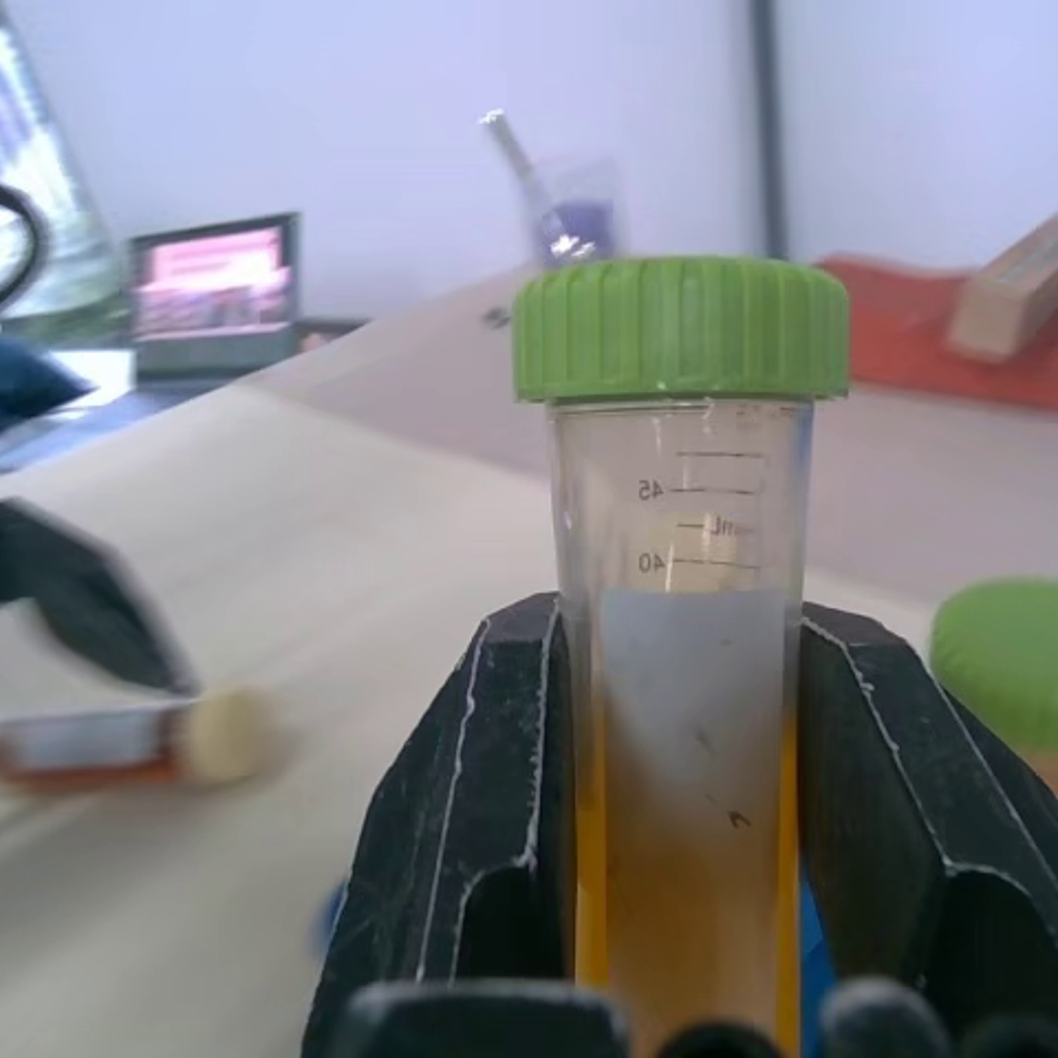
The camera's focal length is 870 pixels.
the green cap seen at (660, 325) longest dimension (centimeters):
3.1
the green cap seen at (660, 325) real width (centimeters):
1.2
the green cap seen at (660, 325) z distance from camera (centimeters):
7.4
